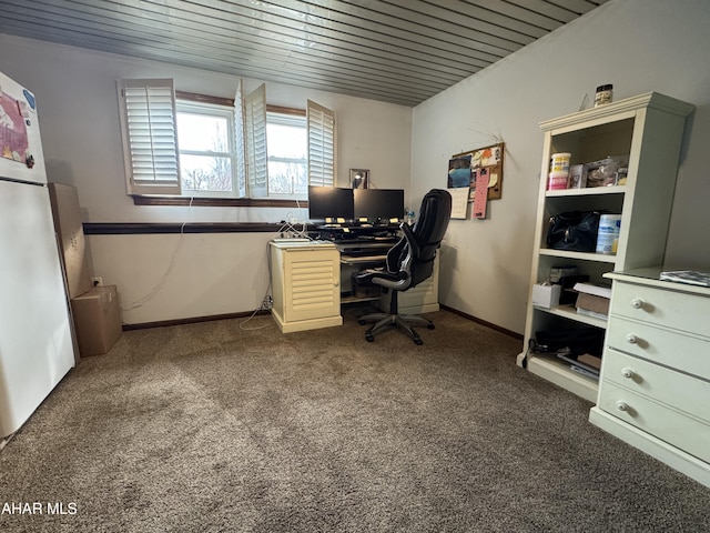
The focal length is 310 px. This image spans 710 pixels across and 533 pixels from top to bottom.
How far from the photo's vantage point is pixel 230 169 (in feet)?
9.79

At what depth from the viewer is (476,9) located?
6.30ft

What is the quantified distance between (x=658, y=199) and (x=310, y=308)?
2.39 meters

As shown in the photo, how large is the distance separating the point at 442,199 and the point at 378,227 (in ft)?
3.23

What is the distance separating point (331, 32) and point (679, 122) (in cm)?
213

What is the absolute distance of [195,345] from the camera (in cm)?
243

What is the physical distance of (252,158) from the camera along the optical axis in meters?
2.83

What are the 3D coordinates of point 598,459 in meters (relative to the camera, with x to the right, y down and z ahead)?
(1.03, 0.82, 1.30)

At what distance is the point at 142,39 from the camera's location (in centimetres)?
223

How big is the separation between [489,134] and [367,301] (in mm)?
2020

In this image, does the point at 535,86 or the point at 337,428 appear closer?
the point at 337,428

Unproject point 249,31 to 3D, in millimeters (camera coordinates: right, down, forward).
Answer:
(-735, -1627, 2125)

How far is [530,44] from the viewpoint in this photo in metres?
2.31

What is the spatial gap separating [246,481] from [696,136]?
2.65 m

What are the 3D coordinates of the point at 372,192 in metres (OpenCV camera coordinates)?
(0.18, -0.79, 3.26)

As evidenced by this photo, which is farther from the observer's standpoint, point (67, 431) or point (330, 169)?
point (330, 169)

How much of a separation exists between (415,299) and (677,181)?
6.67 feet

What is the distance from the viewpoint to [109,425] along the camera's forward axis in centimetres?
150

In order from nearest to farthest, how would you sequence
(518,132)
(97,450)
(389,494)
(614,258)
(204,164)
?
1. (389,494)
2. (97,450)
3. (614,258)
4. (518,132)
5. (204,164)

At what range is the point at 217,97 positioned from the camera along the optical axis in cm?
282

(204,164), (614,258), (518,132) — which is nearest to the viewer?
(614,258)

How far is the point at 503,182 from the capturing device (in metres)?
2.60

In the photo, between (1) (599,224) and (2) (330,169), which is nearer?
(1) (599,224)
